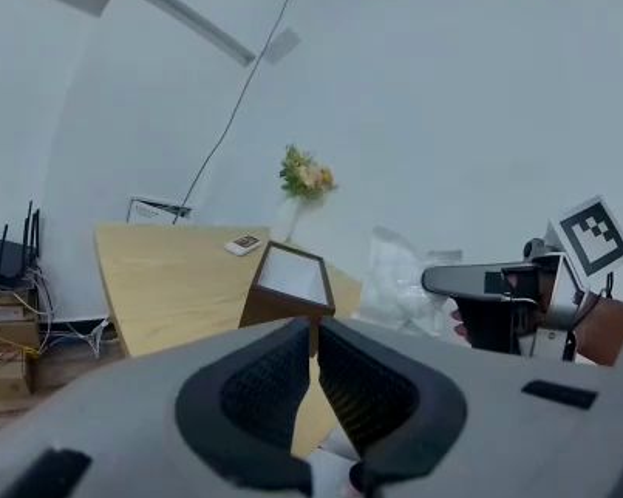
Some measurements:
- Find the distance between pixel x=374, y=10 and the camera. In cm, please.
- 63 centimetres
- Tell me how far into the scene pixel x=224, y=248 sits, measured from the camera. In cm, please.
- 60 centimetres
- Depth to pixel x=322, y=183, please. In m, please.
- 0.74 metres
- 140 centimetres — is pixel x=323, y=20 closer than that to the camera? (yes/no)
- Yes
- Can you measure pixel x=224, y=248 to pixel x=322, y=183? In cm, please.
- 37 centimetres
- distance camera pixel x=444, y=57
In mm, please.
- 528 millimetres
